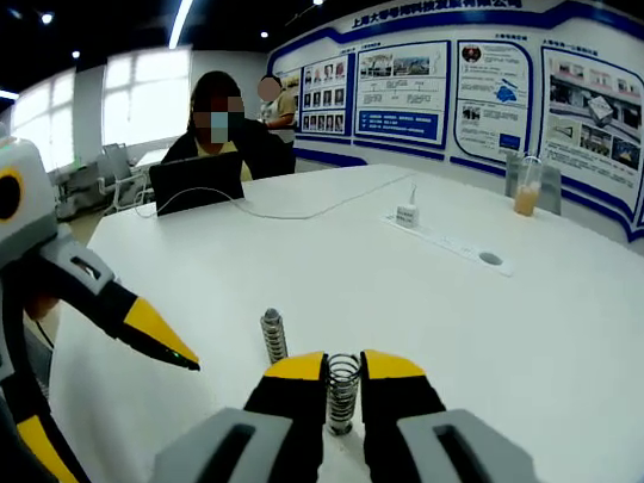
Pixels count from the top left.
Query: Taking point (166, 264) as the closer one, how much farther is point (485, 127)? Give it in mm. No need to be exact.
Result: around 1238 mm
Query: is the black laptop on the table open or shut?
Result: the laptop is open.
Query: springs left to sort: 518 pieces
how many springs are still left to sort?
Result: 518 pieces
Query: please estimate depth for point (421, 375)
Give it in mm. No need to be exact.
Result: around 77 mm
Query: Distance, the table @ (317, 261) to point (485, 127)? Give it in mm. No need to be exact.
Result: around 2035 mm
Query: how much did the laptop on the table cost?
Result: i can't tell what the laptop cost from a photo.
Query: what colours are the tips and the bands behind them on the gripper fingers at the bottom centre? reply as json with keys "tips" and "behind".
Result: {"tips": "yellow", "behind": "black"}
